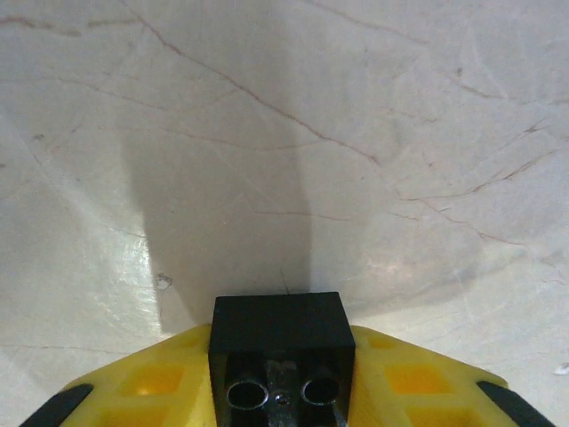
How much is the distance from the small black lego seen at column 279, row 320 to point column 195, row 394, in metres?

Close to 0.027 metres.

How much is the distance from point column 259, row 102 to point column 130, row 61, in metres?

Close to 0.027 metres.

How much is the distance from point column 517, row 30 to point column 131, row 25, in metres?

Close to 0.081 metres.

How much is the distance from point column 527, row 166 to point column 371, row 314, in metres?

Close to 0.057 metres.

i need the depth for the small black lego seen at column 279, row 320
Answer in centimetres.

I'd say 8.5 centimetres.

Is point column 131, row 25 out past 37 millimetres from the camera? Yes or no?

yes

